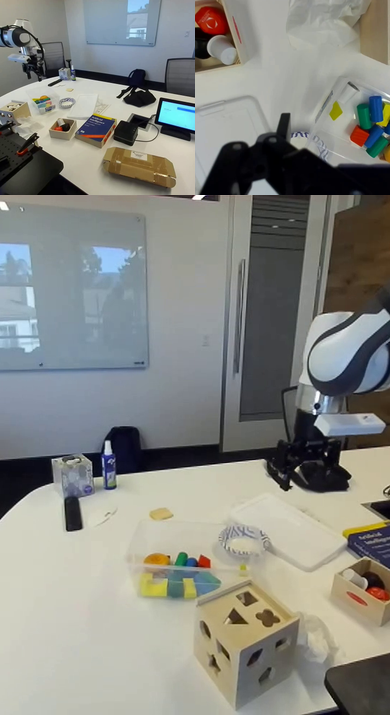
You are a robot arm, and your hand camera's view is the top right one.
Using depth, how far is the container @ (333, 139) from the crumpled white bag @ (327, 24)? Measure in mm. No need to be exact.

Best guess: 302 mm.

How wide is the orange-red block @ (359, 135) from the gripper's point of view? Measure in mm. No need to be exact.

Looks like 41 mm.

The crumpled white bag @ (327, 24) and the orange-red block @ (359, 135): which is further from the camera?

Probably the orange-red block.

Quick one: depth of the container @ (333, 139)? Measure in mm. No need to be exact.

541 mm, roughly.

